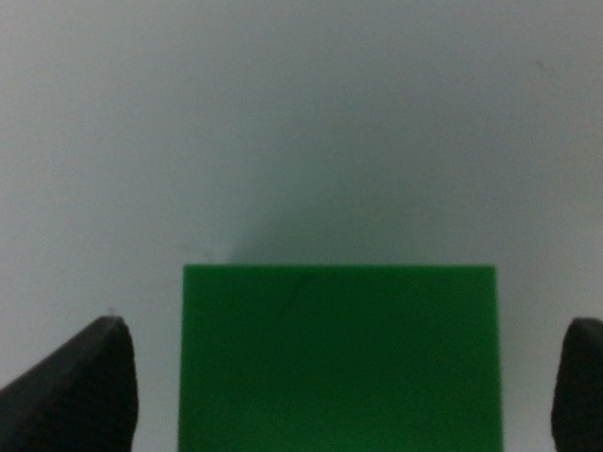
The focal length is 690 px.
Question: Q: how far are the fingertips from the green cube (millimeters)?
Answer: 8 millimeters away.

